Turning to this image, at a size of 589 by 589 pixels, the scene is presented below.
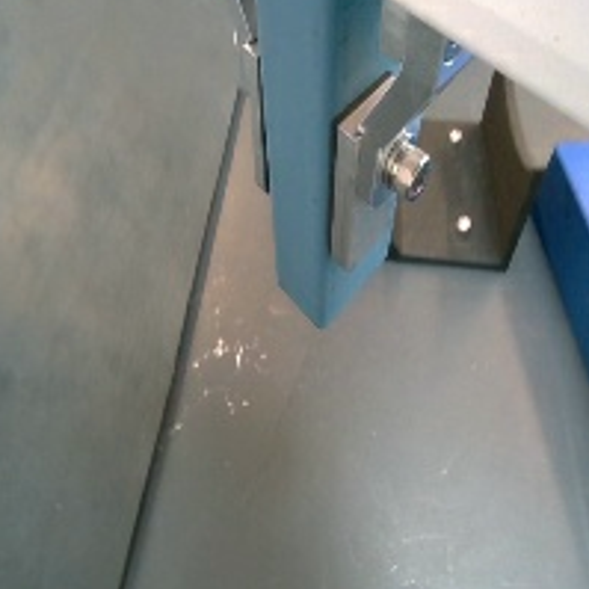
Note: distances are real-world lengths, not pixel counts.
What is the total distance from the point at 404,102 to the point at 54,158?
249 mm

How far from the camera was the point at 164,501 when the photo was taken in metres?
0.272

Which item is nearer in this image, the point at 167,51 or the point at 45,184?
the point at 45,184

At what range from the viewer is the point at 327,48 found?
0.104 metres

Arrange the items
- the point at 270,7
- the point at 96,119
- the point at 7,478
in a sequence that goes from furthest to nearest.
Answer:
the point at 96,119, the point at 7,478, the point at 270,7

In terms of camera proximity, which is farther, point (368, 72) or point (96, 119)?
point (96, 119)

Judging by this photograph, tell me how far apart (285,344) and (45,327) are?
0.146m

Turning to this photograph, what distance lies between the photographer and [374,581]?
0.248 metres

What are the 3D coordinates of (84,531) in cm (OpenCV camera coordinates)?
(-10.9, 9.2, 23.9)

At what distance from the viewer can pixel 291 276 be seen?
0.551 feet

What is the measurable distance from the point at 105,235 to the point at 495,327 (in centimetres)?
26.3

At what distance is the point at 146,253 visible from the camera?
1.016ft

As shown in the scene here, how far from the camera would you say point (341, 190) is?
127 mm

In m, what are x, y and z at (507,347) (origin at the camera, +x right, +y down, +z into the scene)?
(0.143, 0.027, 0.308)

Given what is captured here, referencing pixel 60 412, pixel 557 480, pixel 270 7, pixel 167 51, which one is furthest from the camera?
pixel 167 51

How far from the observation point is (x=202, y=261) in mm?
353

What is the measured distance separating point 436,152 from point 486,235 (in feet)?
0.246

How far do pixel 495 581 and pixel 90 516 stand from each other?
217mm

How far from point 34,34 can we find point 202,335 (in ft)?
0.601

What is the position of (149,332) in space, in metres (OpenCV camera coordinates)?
(-0.093, 0.018, 0.295)

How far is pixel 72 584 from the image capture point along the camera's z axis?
9.01 inches

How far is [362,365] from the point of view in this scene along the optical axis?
30.7 cm

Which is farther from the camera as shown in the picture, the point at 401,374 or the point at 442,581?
the point at 401,374
